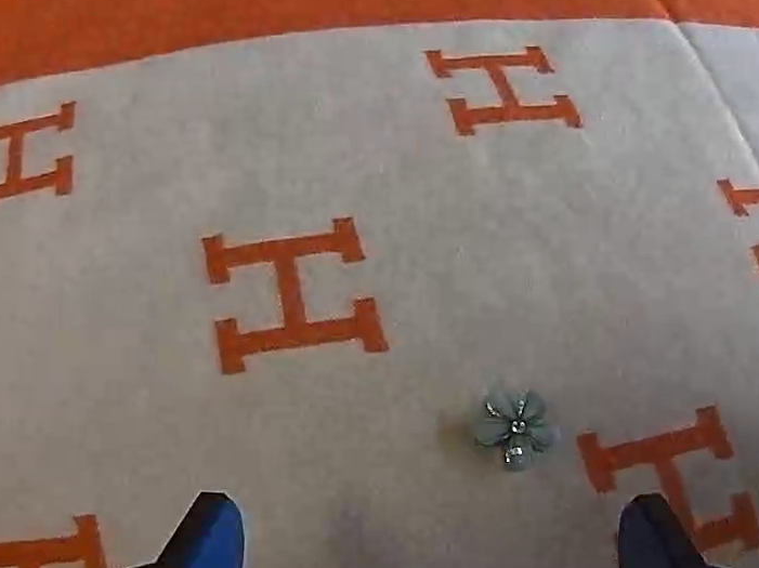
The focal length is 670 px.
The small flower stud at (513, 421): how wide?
Something like 21 mm.

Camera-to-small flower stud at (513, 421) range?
175 mm.

